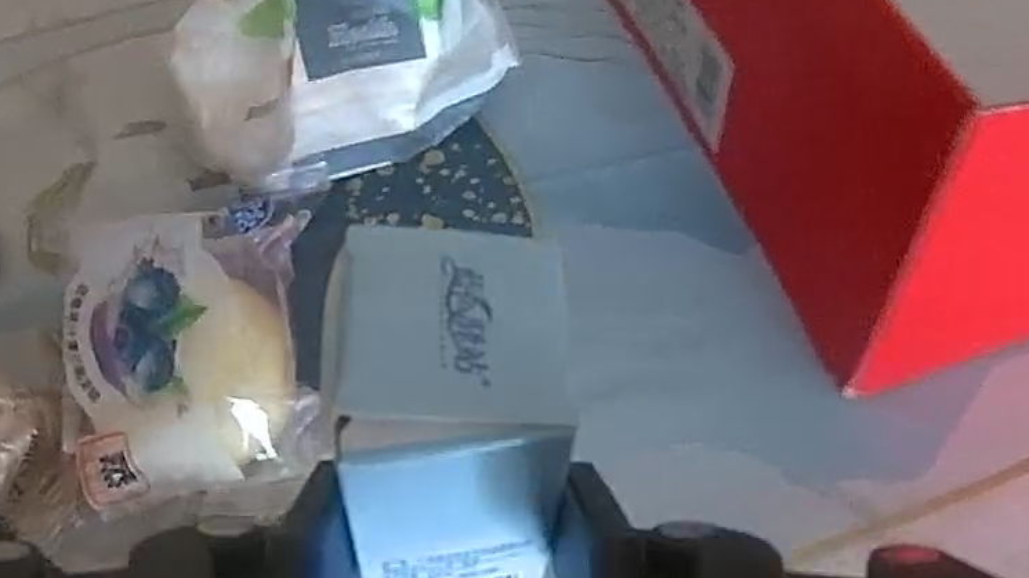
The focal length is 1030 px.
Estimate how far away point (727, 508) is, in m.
0.258
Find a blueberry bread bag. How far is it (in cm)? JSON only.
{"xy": [180, 352], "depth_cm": 24.7}
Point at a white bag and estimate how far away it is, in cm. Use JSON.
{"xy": [345, 61], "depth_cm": 33.1}
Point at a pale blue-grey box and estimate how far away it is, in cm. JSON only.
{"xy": [456, 373], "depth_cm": 12.0}
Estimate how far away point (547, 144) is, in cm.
34.7
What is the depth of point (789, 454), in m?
0.267
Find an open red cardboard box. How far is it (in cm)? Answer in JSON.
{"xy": [967, 116], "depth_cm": 19.6}
